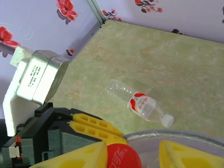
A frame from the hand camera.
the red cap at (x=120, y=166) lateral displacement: Left: 0.7 centimetres.
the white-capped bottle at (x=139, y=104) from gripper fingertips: 34.8 centimetres.
